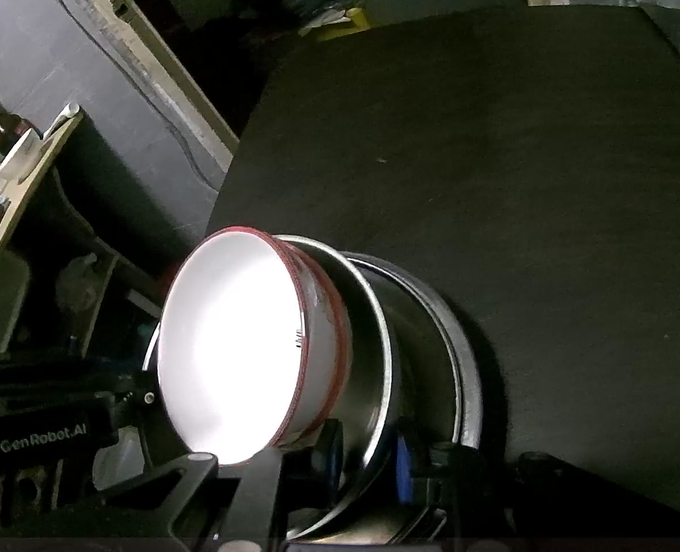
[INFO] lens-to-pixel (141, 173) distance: 99 cm.
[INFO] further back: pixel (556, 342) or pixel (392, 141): Pixel (392, 141).
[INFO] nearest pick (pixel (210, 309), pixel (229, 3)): Pixel (210, 309).
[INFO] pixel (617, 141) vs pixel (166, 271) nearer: Pixel (617, 141).
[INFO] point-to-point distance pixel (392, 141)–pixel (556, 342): 19 cm.
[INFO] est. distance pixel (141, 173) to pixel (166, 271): 37 cm.
